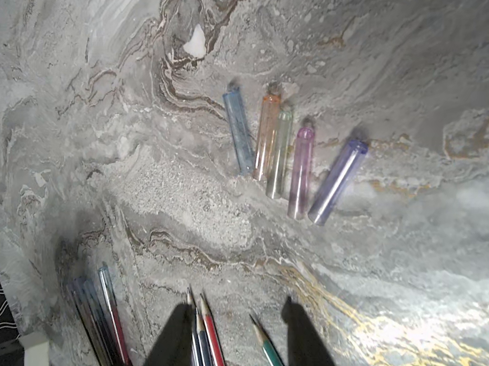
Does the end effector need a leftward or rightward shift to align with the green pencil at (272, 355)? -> right
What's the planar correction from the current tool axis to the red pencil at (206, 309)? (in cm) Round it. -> left: 3 centimetres, down: 14 centimetres
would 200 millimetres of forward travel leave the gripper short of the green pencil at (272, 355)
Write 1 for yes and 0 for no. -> 0
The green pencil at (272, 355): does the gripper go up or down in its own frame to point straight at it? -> down
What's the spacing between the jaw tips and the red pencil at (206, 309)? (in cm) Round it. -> 18 centimetres
